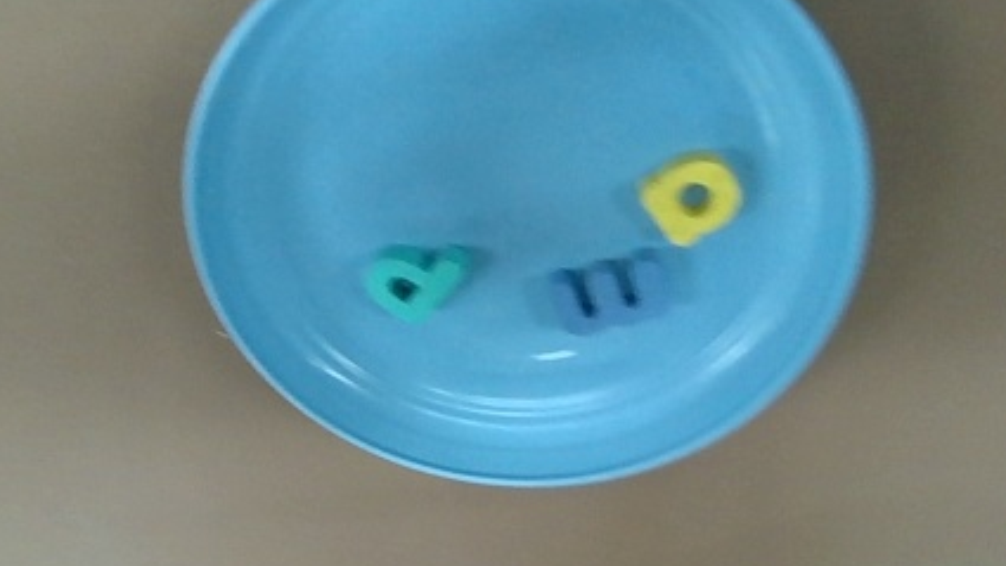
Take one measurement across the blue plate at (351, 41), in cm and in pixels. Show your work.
Actual size ≈ 19.2 cm
Edge pixels: (183, 188), (872, 188)
Size in the image = 872 − 183 = 689 px
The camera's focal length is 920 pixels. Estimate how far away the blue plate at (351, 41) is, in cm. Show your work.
Depth = focal length × actual size ÷ size in the image = 920 × 19.2 ÷ 689 = 25.6 cm
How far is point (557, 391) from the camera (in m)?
0.320
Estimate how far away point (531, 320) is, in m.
0.307
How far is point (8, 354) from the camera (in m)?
0.357
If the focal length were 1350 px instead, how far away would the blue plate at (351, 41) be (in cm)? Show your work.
Depth = focal length × actual size ÷ size in the image = 1350 × 19.2 ÷ 689 = 37.6 cm
